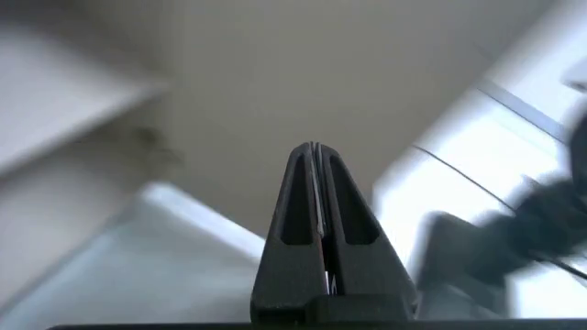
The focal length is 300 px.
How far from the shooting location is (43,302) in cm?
57.1
